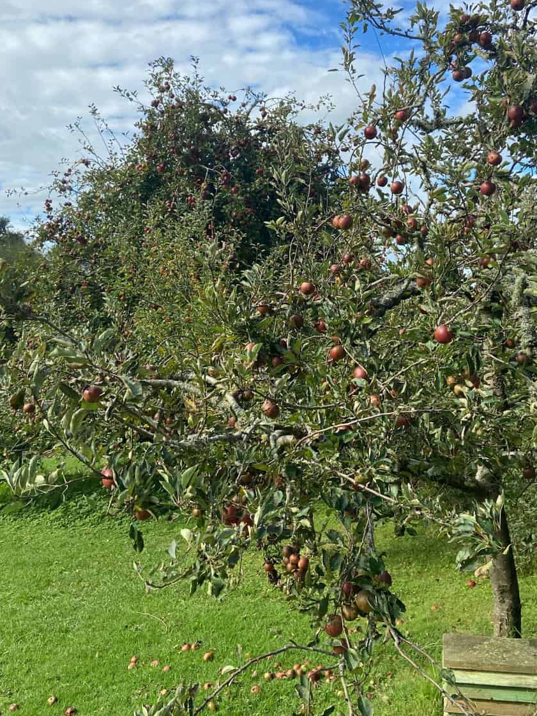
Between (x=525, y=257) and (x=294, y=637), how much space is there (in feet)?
12.6

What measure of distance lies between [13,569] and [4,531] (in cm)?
184

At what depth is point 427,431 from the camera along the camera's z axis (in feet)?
9.20

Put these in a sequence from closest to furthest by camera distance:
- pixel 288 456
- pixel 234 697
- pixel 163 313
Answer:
pixel 288 456
pixel 234 697
pixel 163 313

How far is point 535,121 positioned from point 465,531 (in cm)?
256

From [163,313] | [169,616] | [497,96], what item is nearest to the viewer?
[497,96]

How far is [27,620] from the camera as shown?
616 cm

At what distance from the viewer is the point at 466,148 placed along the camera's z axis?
3.66m

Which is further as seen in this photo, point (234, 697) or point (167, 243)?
point (167, 243)

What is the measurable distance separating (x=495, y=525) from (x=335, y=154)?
7.54m

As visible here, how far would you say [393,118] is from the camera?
3400 mm

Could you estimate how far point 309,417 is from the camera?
2492 millimetres

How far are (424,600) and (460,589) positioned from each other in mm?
408

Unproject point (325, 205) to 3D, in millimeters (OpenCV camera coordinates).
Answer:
(657, -1735, 7466)

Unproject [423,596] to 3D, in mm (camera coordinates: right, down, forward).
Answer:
(1370, 2093, 5984)

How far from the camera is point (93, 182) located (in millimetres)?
10904

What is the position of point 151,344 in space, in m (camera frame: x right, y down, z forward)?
(-1.20, -0.15, 6.88)

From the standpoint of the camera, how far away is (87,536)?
8852mm

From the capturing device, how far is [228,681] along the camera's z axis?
209 centimetres

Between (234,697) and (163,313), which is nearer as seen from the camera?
(234,697)

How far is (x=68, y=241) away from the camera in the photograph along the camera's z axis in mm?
10042

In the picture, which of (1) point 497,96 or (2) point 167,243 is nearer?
(1) point 497,96

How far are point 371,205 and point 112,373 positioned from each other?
6.26 feet
